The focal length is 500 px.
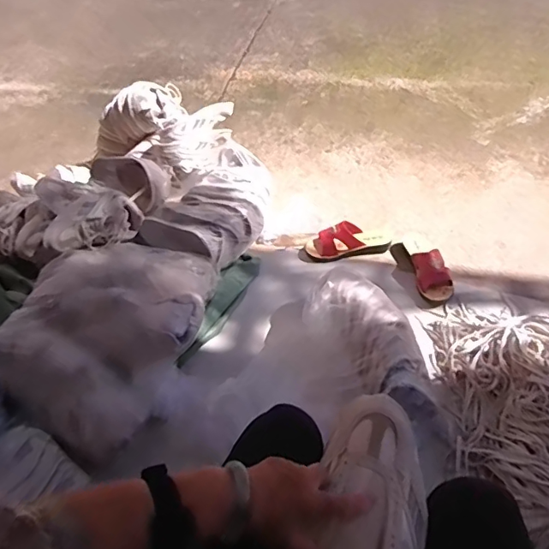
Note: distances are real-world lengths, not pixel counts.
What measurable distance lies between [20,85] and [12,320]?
5.356 feet

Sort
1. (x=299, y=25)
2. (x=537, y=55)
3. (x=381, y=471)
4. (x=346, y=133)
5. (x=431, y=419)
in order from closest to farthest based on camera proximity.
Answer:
(x=381, y=471)
(x=431, y=419)
(x=346, y=133)
(x=537, y=55)
(x=299, y=25)

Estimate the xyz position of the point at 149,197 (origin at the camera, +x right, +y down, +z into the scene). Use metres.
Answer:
(-0.311, -0.194, 1.247)

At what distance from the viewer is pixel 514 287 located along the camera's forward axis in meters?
1.28

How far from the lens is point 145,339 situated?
3.417 ft

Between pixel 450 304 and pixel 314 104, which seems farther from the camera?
pixel 314 104

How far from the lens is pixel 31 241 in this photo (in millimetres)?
1186

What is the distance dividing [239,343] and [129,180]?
0.49 m

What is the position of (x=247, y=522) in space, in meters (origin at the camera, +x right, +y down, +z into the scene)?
(-0.023, 0.215, 0.456)

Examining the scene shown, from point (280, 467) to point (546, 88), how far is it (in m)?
2.06

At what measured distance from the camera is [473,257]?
4.462 ft

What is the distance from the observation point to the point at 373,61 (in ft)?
7.22

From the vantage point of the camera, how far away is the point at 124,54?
230.4cm

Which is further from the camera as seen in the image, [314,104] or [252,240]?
[314,104]

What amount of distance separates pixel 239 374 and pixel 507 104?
151.8 cm

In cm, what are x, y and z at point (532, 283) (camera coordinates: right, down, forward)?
(66.5, 2.1, 127.8)

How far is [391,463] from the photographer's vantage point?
0.55 m

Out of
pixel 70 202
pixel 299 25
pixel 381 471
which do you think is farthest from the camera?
pixel 299 25

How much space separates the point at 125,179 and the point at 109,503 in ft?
3.31

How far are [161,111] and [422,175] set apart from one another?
0.84 metres

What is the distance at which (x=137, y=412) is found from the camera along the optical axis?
1.02 metres

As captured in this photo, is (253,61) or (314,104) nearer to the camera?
(314,104)

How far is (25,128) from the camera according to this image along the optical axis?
2.06m
